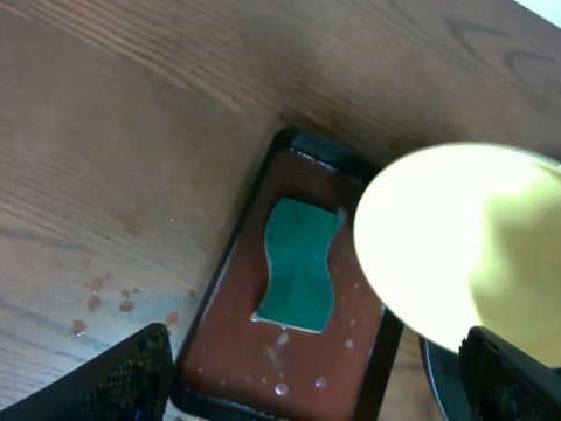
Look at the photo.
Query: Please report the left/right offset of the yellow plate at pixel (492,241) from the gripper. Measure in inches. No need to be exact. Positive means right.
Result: +5
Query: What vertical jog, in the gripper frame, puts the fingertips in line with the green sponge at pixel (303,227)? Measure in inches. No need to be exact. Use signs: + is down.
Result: +4
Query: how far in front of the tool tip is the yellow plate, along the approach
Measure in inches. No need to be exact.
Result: 6
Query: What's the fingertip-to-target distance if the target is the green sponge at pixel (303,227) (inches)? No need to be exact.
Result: 11
